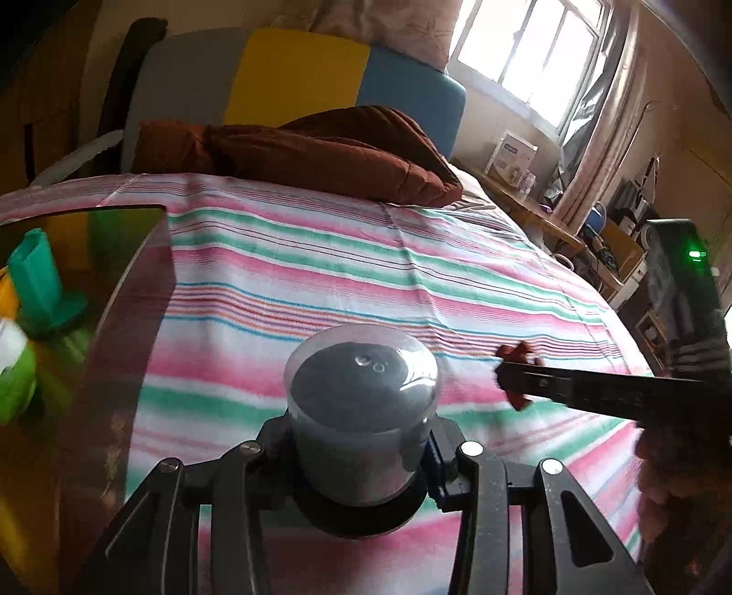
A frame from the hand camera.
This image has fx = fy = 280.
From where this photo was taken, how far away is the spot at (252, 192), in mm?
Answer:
approximately 285 millimetres
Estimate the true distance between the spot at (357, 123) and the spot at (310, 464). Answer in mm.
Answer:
approximately 555 millimetres
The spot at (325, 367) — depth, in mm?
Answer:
approximately 77 millimetres
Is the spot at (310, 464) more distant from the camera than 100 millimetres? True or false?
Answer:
false
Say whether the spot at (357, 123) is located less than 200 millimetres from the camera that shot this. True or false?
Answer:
false
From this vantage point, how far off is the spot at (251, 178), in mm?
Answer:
approximately 314 millimetres
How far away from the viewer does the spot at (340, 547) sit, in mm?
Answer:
approximately 92 millimetres
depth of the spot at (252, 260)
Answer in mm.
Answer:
approximately 201 millimetres
